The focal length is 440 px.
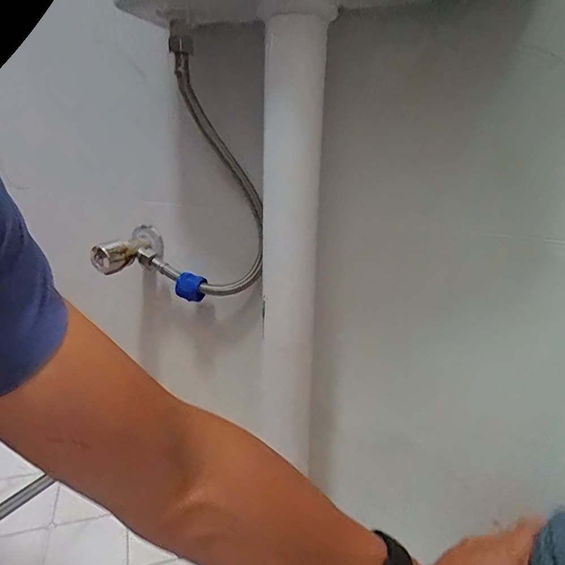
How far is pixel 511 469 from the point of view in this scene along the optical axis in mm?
430

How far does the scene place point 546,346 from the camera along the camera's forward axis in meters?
0.396

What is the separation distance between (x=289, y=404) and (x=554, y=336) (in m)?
0.278

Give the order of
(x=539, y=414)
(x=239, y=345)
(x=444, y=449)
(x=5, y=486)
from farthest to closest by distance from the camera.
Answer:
1. (x=5, y=486)
2. (x=239, y=345)
3. (x=444, y=449)
4. (x=539, y=414)

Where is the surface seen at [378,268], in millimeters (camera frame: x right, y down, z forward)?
(103, -16, 473)

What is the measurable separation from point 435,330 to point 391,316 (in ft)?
0.165

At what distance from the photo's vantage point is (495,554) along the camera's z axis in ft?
1.206

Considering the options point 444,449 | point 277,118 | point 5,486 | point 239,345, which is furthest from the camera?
point 5,486

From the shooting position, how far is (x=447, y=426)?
0.469 m

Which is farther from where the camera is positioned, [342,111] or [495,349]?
[342,111]

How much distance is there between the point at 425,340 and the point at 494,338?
0.251 ft

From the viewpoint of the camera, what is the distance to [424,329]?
19.01 inches

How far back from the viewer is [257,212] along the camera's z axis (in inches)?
17.58

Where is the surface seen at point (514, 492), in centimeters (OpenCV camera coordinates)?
(22.5, 20.3, 42.5)

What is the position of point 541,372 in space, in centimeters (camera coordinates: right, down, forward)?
(23.9, 8.3, 40.6)

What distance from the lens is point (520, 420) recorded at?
42.7cm

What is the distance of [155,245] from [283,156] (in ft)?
0.761

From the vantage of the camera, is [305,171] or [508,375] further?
[508,375]

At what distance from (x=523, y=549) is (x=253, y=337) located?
0.316 meters

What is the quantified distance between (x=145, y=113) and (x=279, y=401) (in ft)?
1.188

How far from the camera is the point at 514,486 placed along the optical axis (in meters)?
0.426

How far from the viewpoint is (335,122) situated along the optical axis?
52.4 cm

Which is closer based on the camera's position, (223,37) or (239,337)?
(223,37)
